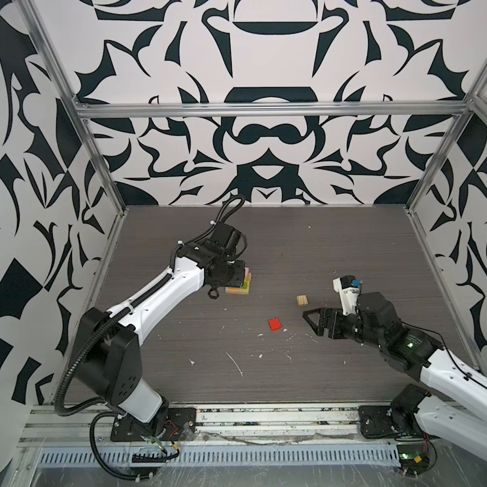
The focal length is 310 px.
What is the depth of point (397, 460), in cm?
71.5
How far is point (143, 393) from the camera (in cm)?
57.9
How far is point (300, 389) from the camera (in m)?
0.809
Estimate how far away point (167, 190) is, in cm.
122.1
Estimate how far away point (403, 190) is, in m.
1.222
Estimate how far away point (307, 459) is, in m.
0.711
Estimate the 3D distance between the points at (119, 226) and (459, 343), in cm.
123.1
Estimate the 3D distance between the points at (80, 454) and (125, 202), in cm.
87.1
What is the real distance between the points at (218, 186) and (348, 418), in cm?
87.4
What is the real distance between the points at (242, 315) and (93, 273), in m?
0.568
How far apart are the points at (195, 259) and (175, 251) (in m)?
0.041
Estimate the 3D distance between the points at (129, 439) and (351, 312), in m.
0.605
